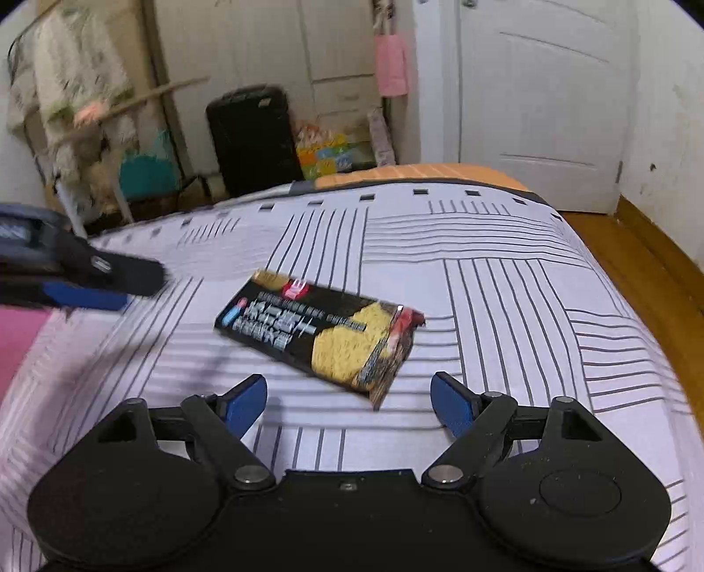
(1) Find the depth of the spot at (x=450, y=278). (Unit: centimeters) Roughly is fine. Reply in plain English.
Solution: Relative to the camera, the spot at (x=450, y=278) sits at a depth of 22cm.
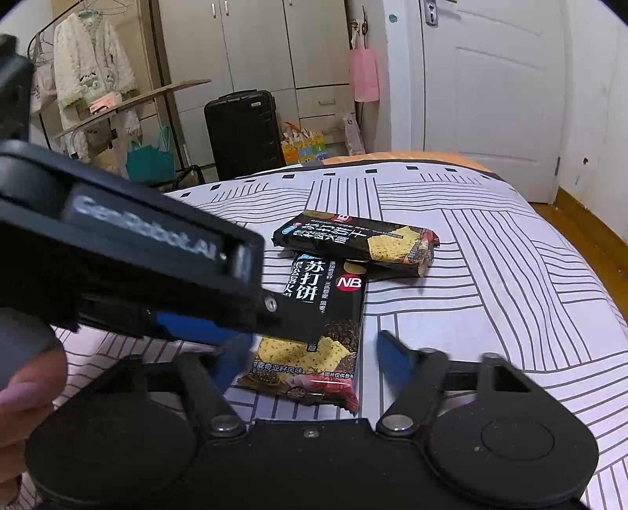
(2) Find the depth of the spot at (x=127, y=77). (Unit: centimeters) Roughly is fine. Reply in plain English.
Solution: Relative to the camera, the spot at (x=127, y=77) sits at a depth of 112cm.
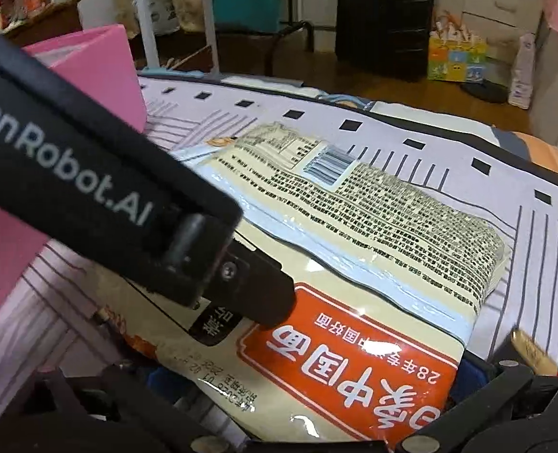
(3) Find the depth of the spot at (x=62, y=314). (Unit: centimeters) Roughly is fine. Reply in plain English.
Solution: Relative to the camera, the spot at (x=62, y=314) sits at a depth of 19cm.
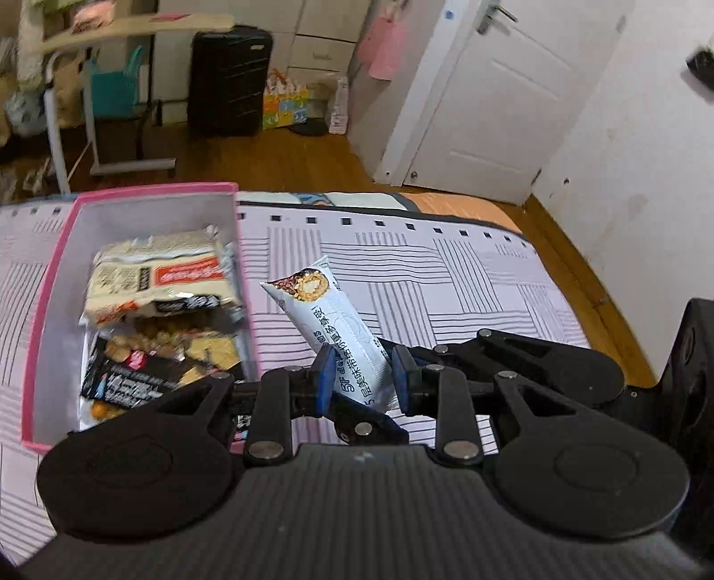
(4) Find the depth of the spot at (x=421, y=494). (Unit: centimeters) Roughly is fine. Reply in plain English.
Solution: Relative to the camera, the spot at (x=421, y=494) sits at a depth of 5cm.
